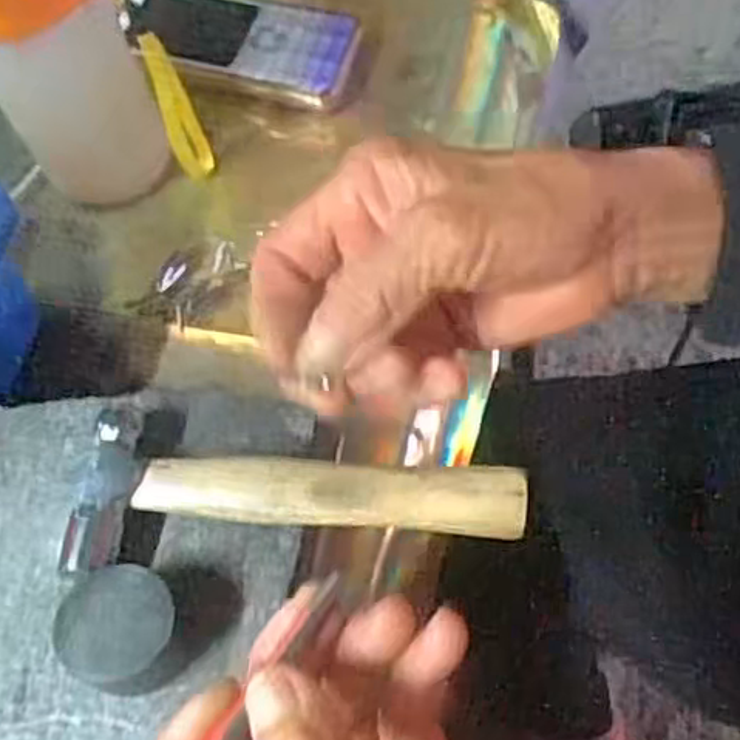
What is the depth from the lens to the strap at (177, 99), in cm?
43.1
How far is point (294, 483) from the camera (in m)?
0.306
